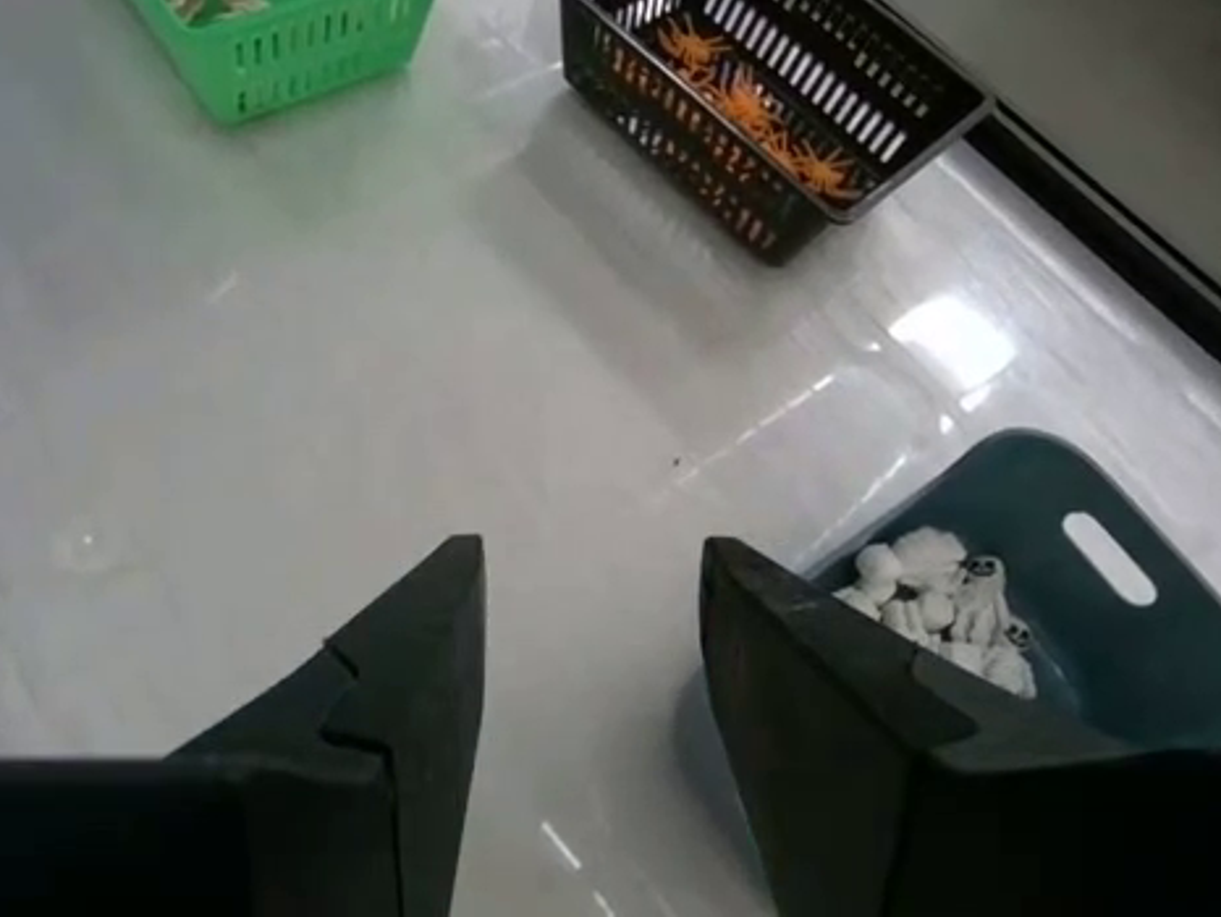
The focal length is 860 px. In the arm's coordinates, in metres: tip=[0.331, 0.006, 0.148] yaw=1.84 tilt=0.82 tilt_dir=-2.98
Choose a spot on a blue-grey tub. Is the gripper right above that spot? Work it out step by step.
Blue-grey tub: at (1028, 609)
Going straight down, the gripper lands at: (501, 743)
Gap right in the image ≈ 0.175 m
Gap up in the image ≈ 0.044 m
Image right, in the arm's axes = (cos(yaw), sin(yaw)) = (cos(1.84), sin(1.84)) = (-0.266, 0.964)
Image up, in the arm's axes = (-sin(yaw), cos(yaw)) = (-0.964, -0.266)
Move = gap right × image right + gap up × image up = 0.175 × (-0.266, 0.964) + 0.044 × (-0.964, -0.266) = (-0.089, 0.157) m
New position = tip + move = (0.331, 0.006) + (-0.089, 0.157) = (0.242, 0.163) m
Length of the move = √((-0.089)² + 0.157²) = 0.180 m
Lined up (within 0.02 m)? 0.180 ≥ 0.02, so no
